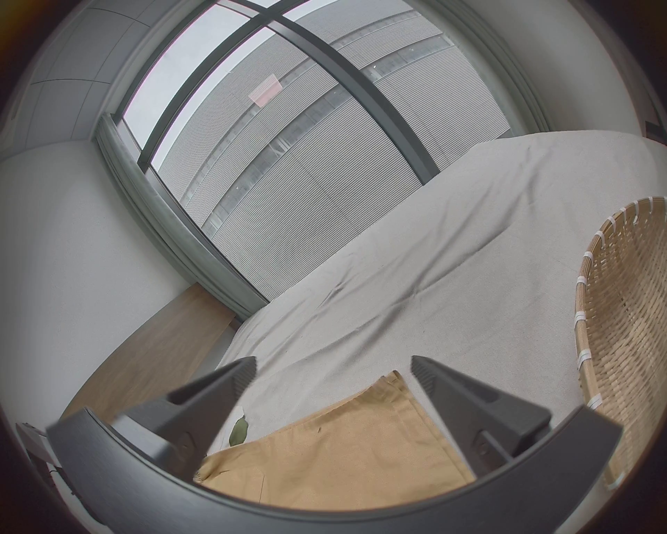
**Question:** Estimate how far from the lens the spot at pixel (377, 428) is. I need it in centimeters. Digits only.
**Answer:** 16.8

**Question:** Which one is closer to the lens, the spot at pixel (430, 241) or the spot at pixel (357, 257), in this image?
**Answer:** spot at pixel (430, 241)

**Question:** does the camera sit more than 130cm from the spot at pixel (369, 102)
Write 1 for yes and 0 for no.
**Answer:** 0

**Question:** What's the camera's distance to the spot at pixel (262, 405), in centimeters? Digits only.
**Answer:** 35.2

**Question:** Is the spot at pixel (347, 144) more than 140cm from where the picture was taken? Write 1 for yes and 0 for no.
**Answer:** 0

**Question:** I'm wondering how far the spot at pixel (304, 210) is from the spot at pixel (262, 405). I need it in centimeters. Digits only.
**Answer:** 98.2

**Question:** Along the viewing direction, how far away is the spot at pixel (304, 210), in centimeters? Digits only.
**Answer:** 106.0

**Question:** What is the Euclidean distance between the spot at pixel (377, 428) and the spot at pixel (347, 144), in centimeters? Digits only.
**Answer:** 116.8

